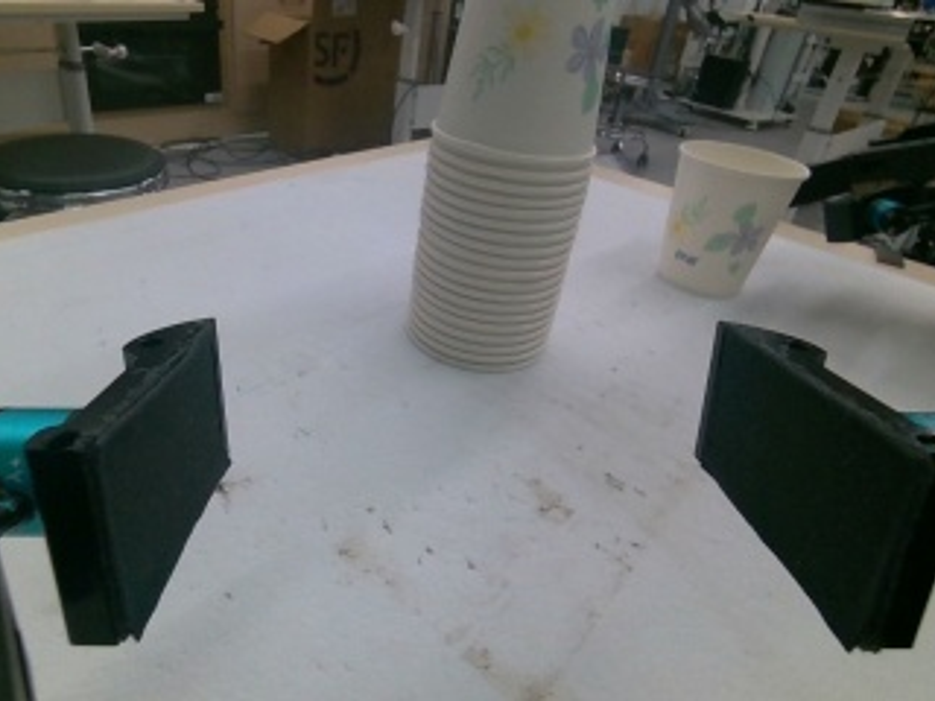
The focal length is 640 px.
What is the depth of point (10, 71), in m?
1.636
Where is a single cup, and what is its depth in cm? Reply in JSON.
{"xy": [729, 217], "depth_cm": 36.5}
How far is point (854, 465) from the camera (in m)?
0.073
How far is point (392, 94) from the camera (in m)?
2.592
